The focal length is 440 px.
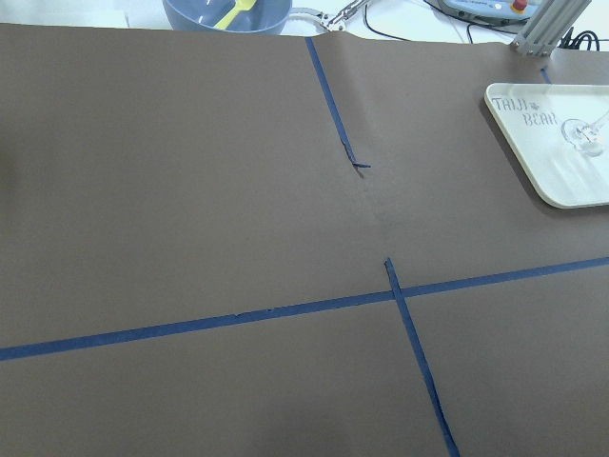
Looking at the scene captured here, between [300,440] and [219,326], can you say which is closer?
[300,440]

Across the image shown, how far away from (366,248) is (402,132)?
18.8cm

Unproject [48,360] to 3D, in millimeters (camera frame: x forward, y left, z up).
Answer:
(352, 205, -103)

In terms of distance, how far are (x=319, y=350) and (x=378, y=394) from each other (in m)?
0.07

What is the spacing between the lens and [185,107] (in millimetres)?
516

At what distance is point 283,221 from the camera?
1.533 ft

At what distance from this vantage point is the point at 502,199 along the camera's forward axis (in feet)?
1.83

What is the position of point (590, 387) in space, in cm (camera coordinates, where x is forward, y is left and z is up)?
(45.1, -29.2, -16.0)

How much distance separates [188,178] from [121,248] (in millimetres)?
103

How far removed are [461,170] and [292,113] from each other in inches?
8.92

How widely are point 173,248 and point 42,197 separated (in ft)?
0.44

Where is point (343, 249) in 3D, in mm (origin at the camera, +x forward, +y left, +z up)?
(467, -41, -20)

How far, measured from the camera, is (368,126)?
1.869 ft

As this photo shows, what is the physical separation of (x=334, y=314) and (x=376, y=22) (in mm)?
656

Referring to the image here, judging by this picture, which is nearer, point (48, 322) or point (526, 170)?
point (48, 322)

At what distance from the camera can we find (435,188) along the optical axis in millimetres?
541

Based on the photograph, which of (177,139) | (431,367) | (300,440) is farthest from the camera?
(177,139)

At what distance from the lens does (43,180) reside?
429mm

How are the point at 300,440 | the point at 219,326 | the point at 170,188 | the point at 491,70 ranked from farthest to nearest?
the point at 491,70
the point at 170,188
the point at 219,326
the point at 300,440

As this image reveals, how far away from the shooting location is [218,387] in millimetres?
371

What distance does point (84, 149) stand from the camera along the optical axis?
457 mm

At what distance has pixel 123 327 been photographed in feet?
1.24

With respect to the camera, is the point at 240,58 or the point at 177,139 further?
the point at 240,58
